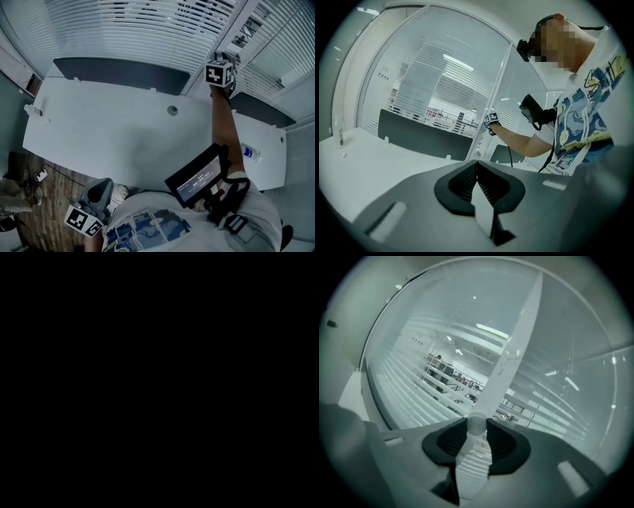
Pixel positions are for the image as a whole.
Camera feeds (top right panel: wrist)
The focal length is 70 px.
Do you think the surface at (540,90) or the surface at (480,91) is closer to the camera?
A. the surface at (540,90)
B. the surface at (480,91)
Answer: B
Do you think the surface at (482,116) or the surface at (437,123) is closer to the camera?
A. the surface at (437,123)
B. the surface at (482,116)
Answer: A
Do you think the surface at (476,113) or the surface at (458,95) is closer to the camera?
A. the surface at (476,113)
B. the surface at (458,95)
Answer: B
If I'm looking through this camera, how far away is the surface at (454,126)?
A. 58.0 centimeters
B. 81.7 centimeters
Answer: A
